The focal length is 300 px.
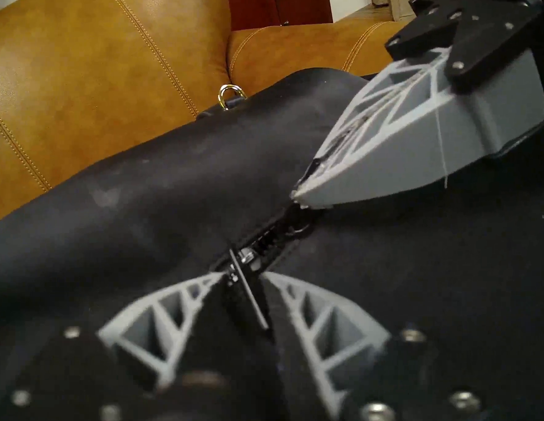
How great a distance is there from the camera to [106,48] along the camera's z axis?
44.2 cm

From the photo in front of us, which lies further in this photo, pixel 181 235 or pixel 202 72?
pixel 202 72

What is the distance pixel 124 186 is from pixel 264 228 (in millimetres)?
59

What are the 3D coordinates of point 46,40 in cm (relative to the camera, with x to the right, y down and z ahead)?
(-36.5, -27.8, 39.8)

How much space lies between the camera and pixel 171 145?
0.423 feet

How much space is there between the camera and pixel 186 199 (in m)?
0.114

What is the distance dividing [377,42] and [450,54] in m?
0.424

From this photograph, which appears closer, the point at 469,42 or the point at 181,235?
the point at 469,42

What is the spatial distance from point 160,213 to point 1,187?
0.462 metres

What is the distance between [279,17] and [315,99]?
1.580 meters

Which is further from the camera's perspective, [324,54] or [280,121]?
[324,54]

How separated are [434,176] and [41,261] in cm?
13.7

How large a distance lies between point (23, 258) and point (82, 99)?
44.1 centimetres

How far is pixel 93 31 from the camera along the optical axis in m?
0.431

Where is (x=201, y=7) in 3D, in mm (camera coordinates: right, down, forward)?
(-140, -417, 554)

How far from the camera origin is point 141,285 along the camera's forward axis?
110mm

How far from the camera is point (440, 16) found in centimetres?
9.3

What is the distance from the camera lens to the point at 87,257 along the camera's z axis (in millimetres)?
103

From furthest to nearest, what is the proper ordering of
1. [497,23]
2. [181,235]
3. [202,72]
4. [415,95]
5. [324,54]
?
[202,72], [324,54], [181,235], [415,95], [497,23]

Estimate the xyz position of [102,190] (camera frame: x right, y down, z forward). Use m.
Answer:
(-0.068, -0.008, 0.112)

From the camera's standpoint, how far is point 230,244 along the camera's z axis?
0.115 meters

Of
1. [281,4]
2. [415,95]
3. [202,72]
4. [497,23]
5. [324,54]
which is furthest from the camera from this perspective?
[281,4]

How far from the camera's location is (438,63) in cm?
8.8
